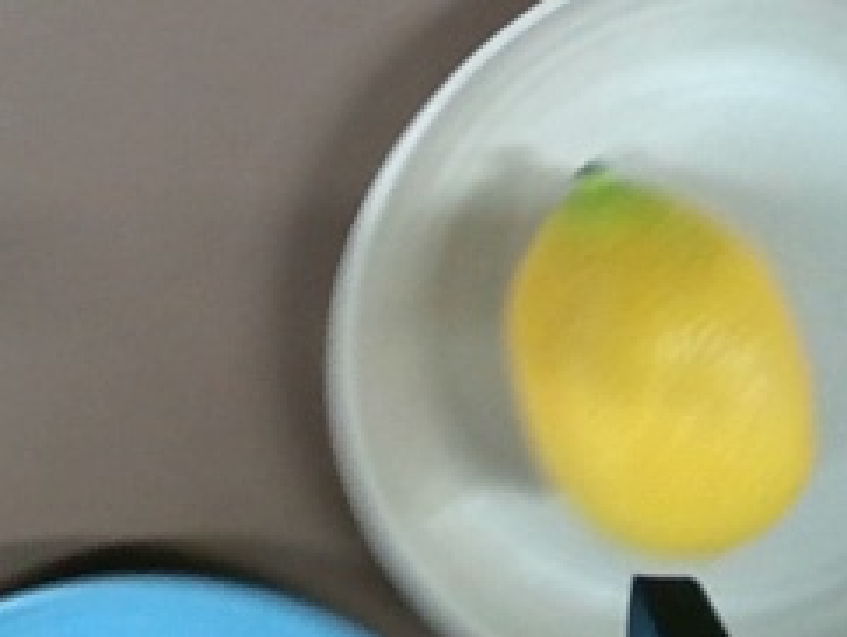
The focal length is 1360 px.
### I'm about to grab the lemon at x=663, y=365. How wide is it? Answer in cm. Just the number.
7.1

